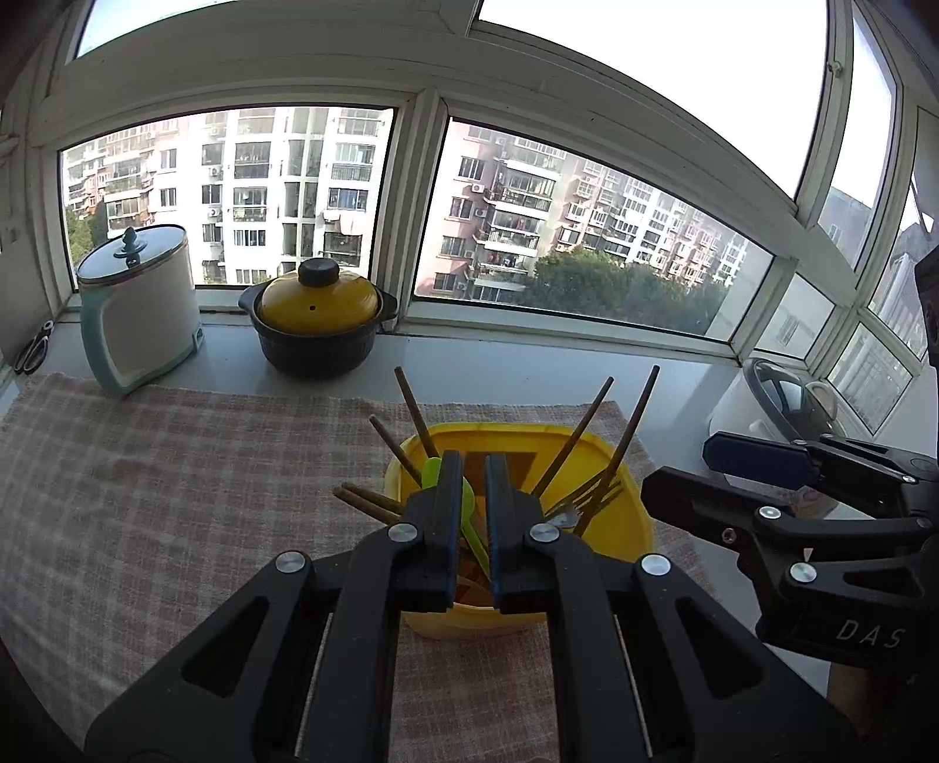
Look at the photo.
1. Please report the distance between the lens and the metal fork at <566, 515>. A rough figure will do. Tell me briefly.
Its depth is about 23 centimetres.
